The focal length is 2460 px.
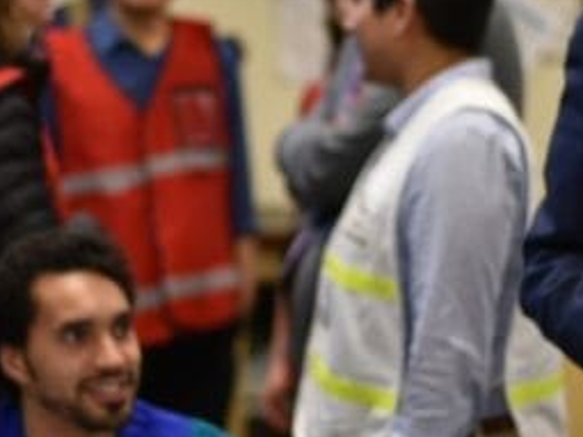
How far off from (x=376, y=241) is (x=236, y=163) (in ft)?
5.70

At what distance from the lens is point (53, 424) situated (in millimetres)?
3166

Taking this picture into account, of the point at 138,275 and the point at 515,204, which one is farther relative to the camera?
the point at 138,275

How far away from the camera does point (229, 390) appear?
5.10 meters

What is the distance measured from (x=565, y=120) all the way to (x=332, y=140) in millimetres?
1559

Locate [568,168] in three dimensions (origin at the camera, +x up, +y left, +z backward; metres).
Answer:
(0.05, -0.28, -2.49)

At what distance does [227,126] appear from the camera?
201 inches

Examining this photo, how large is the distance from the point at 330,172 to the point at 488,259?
787 mm

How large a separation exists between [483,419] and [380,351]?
0.17 metres

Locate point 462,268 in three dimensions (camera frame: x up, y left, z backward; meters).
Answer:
(-0.07, -0.23, -3.29)

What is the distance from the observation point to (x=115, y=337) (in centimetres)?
325

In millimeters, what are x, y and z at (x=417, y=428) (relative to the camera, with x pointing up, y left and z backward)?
(-281, -168, -3281)

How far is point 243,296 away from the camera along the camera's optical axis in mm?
5124

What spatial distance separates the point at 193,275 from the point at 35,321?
1.74 meters

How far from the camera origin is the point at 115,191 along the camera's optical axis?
4.98 meters

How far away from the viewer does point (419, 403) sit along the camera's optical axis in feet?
10.8

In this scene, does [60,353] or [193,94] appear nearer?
[60,353]

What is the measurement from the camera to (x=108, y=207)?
4973 mm

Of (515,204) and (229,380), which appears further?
(229,380)

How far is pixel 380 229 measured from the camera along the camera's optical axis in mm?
3408

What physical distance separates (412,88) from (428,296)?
0.36 metres
